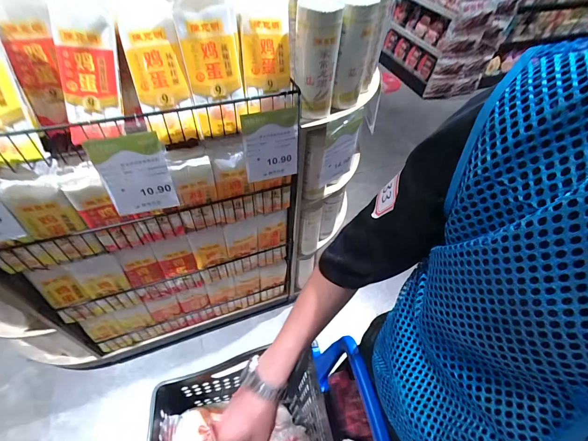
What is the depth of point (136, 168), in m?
0.675
